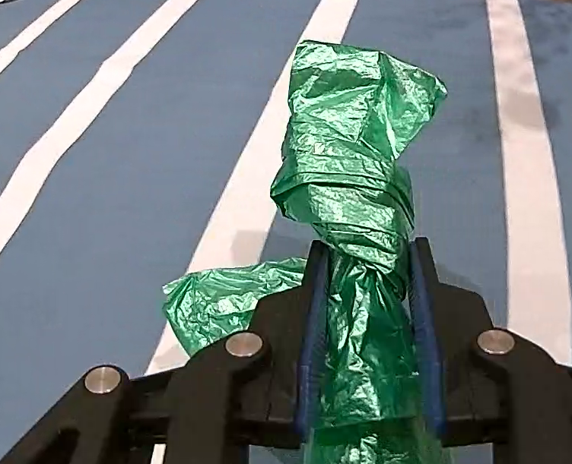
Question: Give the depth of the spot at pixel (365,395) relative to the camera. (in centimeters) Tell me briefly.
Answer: The depth is 10 cm.

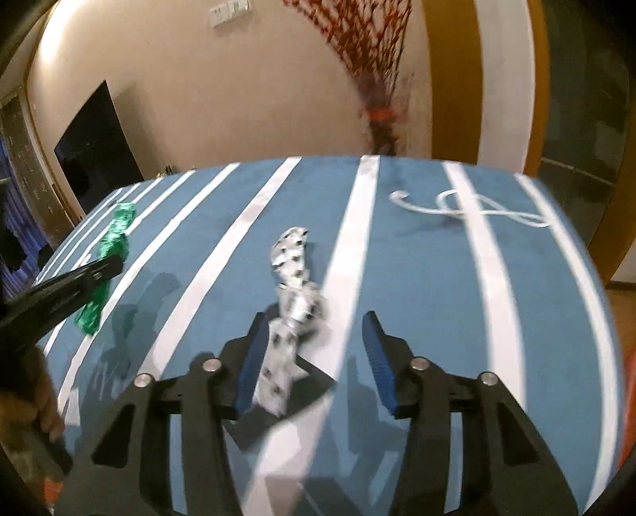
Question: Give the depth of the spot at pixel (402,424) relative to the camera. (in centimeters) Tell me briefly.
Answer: The depth is 11 cm.

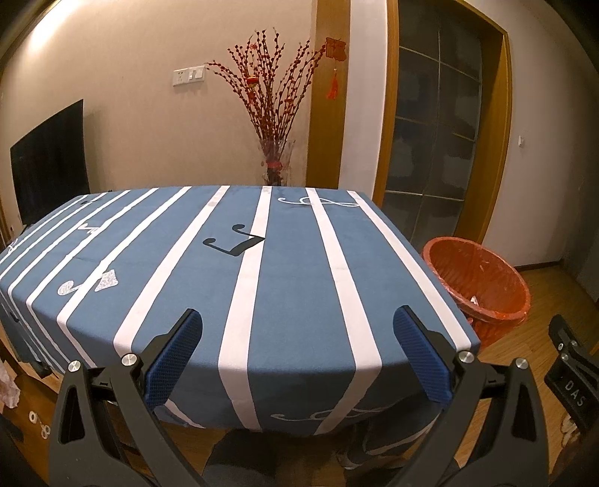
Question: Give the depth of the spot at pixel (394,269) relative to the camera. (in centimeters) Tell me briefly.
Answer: The depth is 35 cm.

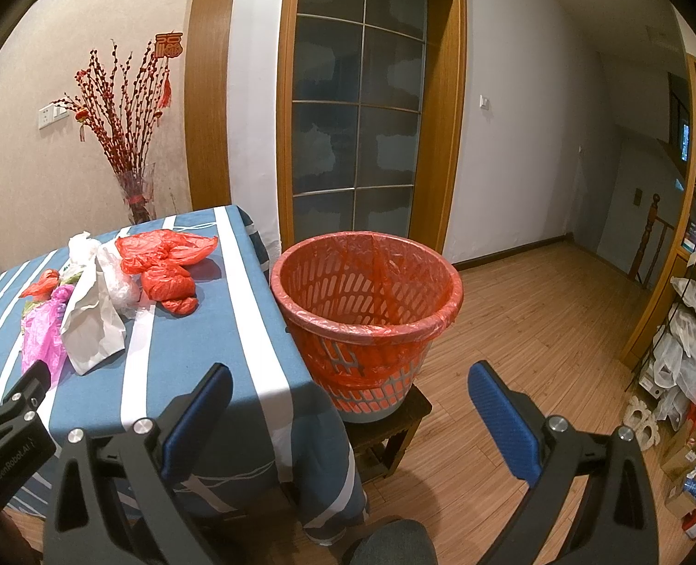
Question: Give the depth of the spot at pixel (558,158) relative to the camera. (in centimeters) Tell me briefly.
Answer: The depth is 203 cm.

